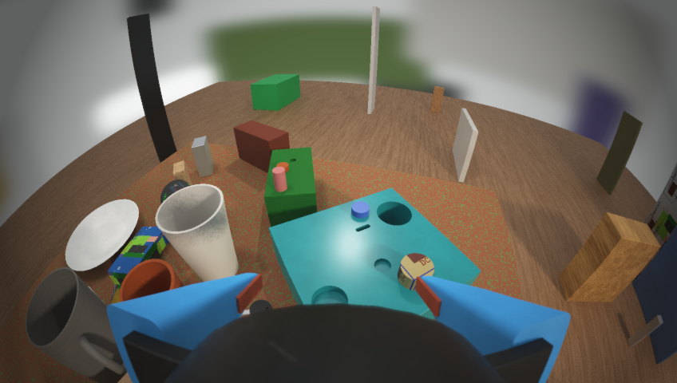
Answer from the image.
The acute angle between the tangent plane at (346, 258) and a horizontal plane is 0 deg.
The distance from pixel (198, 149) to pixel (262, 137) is 14 centimetres.
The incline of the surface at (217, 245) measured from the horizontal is 83 deg.
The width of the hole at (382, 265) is 2 centimetres.
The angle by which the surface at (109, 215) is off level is 25 deg.
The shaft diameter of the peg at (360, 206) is 2 centimetres.
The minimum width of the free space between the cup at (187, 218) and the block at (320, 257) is 5 centimetres.
